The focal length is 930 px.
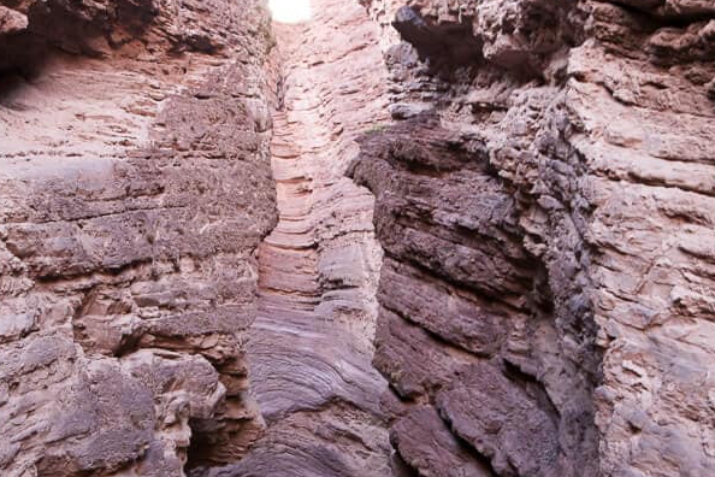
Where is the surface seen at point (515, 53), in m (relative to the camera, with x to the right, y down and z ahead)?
(2.25, -2.65, 13.82)

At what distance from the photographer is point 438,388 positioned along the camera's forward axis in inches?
596

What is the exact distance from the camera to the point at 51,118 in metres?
12.8

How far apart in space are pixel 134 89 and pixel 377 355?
20.7 feet

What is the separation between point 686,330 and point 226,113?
804cm

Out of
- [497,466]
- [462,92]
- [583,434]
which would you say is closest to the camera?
[583,434]

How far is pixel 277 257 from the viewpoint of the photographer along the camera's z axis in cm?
2808

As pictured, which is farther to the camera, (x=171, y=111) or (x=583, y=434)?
(x=171, y=111)

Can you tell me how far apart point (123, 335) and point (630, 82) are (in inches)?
278

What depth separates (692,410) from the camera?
8837 mm

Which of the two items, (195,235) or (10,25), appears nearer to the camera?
(10,25)

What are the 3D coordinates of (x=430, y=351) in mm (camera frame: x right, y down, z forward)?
(1185, 1860, 15424)

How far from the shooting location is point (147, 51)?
581 inches

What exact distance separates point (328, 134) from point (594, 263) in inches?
789

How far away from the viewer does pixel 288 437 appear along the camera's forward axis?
963 inches

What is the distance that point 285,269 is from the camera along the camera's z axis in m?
27.8

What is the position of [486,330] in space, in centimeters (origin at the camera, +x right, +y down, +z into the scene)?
(197, 143, 1454)

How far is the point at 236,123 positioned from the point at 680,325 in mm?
7883

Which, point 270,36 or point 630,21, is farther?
point 270,36

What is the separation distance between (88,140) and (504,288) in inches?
255

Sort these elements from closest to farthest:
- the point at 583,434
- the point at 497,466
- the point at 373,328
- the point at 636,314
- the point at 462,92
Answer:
the point at 636,314 < the point at 583,434 < the point at 497,466 < the point at 462,92 < the point at 373,328

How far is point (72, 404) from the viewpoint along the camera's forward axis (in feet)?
35.9

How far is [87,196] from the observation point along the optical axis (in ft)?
39.5
